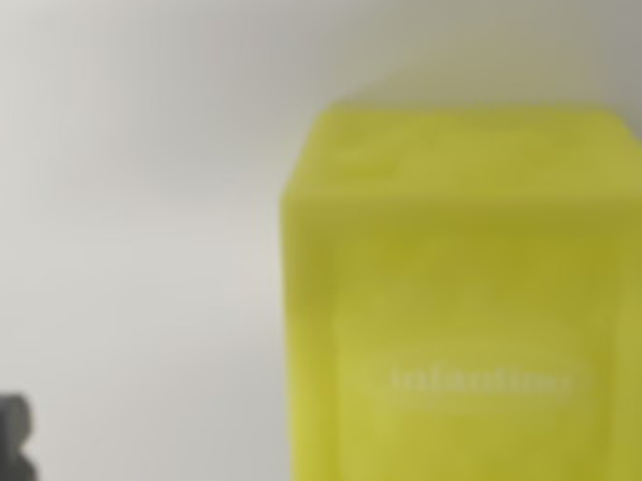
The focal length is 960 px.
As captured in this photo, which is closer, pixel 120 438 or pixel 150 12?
pixel 150 12

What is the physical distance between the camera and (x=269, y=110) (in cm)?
17.9

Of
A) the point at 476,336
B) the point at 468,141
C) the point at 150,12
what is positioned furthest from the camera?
the point at 150,12

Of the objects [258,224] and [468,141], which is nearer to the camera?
[468,141]

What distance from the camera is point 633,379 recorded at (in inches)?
5.15

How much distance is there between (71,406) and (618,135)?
0.401 feet

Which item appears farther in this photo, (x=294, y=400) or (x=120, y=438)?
(x=120, y=438)

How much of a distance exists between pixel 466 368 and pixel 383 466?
20 mm

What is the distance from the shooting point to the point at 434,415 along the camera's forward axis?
5.39 inches

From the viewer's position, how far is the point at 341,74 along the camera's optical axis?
0.573 ft

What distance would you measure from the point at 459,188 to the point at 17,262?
101mm

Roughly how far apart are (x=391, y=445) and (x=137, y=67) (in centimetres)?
8.5

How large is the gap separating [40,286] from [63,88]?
40mm

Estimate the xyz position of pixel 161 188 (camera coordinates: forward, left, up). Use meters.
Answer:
(0.186, 0.030, 0.010)

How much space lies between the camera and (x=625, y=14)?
0.543ft

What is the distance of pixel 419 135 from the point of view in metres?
0.159

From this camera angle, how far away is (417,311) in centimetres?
13.1

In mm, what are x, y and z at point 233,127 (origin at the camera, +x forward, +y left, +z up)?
(181, 16, 21)

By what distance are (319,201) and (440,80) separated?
0.055 meters

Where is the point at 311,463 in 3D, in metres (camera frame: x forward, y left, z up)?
(0.142, 0.001, -0.032)

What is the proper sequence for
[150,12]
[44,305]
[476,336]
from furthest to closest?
[44,305] > [150,12] > [476,336]

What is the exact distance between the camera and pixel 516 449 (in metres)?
0.137

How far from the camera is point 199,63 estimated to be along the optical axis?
17.7cm
